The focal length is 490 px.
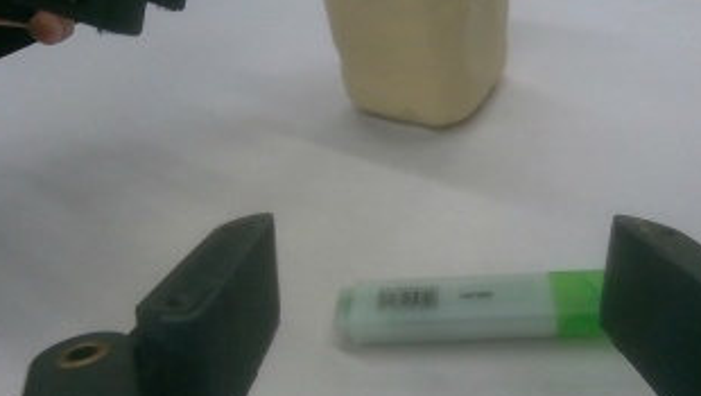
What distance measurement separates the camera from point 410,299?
18.2cm

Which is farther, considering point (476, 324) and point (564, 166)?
point (564, 166)

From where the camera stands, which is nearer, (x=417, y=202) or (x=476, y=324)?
(x=476, y=324)

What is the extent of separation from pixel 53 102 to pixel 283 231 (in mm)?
263

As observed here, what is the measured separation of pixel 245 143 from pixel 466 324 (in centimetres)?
19.0

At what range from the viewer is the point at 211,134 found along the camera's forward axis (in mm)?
326

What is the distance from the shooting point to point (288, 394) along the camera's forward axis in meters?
0.182

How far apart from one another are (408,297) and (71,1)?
161mm

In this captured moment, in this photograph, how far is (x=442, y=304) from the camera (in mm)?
178

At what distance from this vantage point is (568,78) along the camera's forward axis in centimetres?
29.8

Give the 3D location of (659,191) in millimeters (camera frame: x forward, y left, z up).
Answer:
(217, -144, 3)

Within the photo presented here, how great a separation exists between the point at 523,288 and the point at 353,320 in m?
0.064

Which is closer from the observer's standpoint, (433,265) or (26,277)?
(433,265)

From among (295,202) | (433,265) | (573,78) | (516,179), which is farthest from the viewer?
(573,78)

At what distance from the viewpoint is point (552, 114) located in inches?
10.78

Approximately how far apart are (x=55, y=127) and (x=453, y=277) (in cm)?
31.3

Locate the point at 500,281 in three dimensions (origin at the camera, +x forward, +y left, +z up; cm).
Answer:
(17.9, -5.7, -3.1)

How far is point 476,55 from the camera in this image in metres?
0.256

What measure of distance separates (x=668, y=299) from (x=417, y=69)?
0.199 m

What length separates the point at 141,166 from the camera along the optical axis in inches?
12.34

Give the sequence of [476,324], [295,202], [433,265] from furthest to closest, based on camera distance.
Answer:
1. [295,202]
2. [433,265]
3. [476,324]

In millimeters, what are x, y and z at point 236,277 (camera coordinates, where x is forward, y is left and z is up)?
(78, 18, -12)

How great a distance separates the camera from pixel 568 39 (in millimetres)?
331
